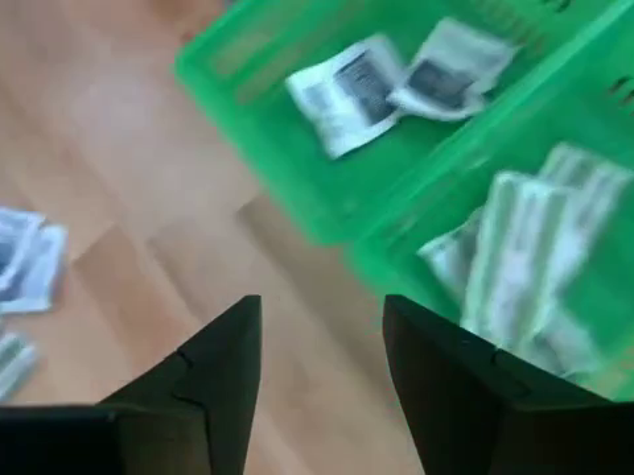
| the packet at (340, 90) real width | 5.2 cm |
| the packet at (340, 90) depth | 22.3 cm |
